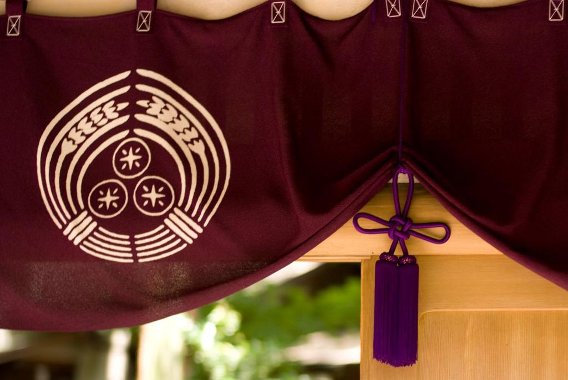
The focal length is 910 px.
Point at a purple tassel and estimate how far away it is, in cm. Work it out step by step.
Pixel: (397, 283)
Endpoints: (395, 366), (400, 146)
Size in pixels = √((400 − 395)² + (366 − 146)²) = 220 px
Physical size ≈ 30.3 cm
Depth = focal length × physical size ÷ size in pixels = 910 × 30.3 ÷ 220 = 125.3 cm
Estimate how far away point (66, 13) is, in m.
1.384
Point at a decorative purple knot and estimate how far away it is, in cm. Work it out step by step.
Pixel: (401, 221)
Endpoints: (358, 213), (441, 243)
Size in pixels = √((441 − 358)² + (243 − 213)²) = 88 px
Physical size ≈ 12.4 cm
Depth = focal length × physical size ÷ size in pixels = 910 × 12.4 ÷ 88 = 128.2 cm
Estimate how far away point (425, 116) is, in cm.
128.2
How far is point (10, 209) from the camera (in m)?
1.325
